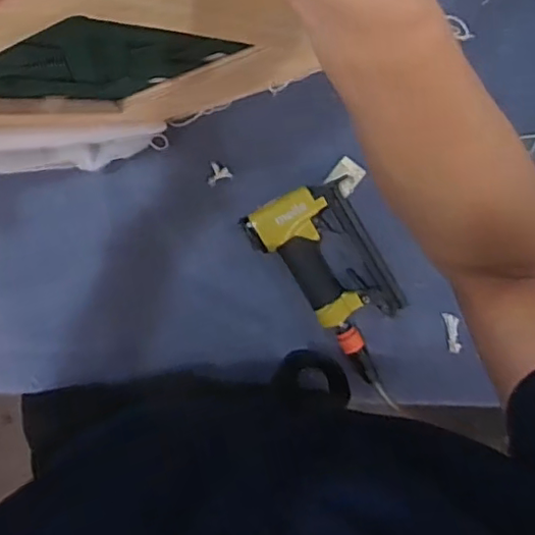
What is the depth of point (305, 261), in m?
0.739
